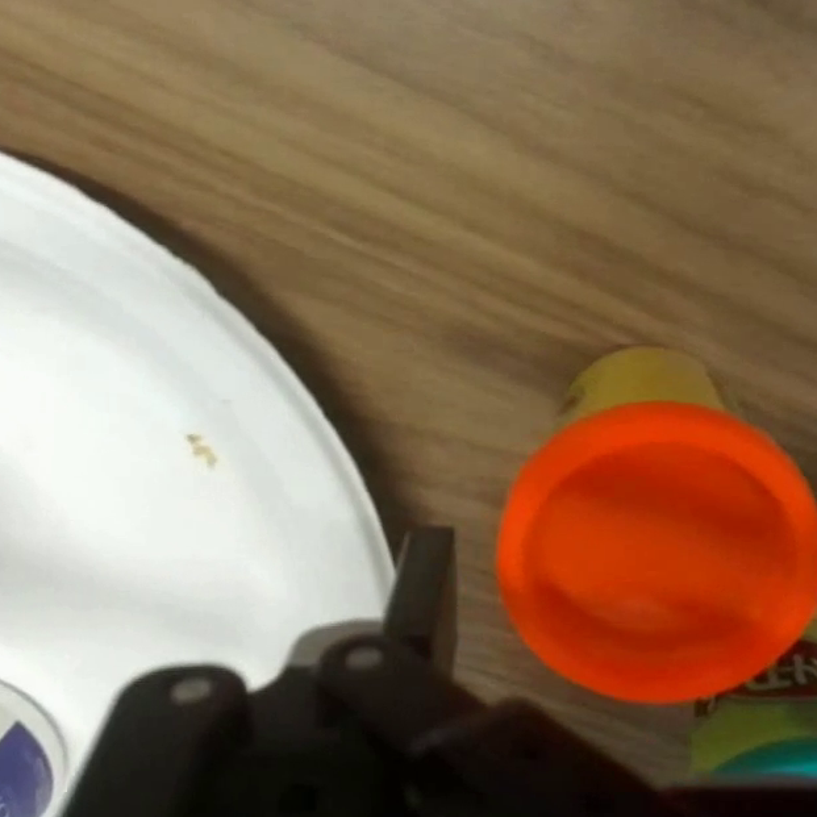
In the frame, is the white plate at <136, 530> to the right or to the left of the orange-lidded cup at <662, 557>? Left.
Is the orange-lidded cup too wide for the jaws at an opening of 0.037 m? Yep.
